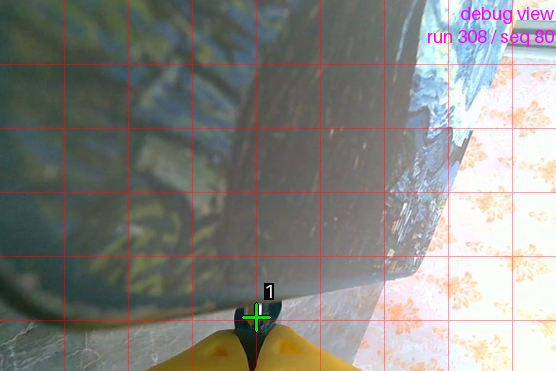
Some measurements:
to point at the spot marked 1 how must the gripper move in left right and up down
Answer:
0.1 centimetres right, then 1.1 centimetres up.
